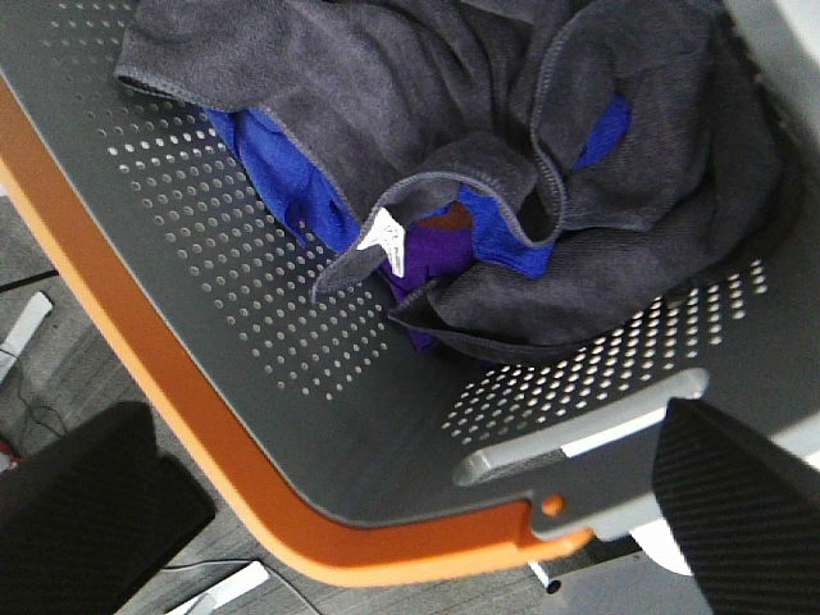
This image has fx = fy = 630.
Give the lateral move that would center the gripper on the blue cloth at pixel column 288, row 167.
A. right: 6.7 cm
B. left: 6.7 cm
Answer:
B. left: 6.7 cm
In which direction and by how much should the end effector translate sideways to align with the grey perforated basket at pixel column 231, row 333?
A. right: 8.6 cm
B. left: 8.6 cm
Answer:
B. left: 8.6 cm
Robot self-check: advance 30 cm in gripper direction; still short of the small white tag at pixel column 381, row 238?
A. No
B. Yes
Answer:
A. No
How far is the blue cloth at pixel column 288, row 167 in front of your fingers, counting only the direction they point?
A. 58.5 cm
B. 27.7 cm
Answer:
B. 27.7 cm
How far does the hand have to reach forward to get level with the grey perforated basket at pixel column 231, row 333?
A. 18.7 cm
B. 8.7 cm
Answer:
A. 18.7 cm
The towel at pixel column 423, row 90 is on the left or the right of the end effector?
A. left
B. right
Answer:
B. right
